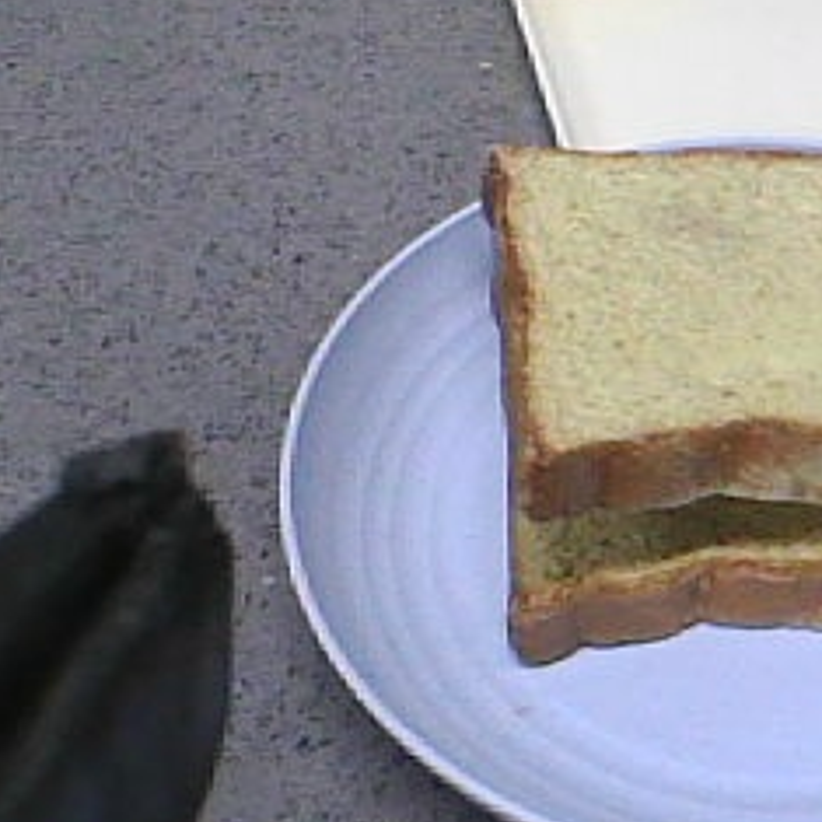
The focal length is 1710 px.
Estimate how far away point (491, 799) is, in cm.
31.5
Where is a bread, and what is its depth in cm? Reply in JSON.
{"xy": [788, 365], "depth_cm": 36.6}
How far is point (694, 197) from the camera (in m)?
0.415
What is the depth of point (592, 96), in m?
0.550
